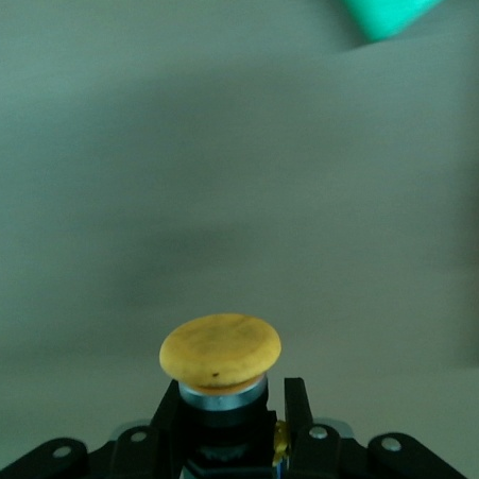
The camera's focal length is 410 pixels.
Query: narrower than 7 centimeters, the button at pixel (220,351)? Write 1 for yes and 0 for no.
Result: 1
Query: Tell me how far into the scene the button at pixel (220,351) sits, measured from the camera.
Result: Roughly 12.5 centimeters.
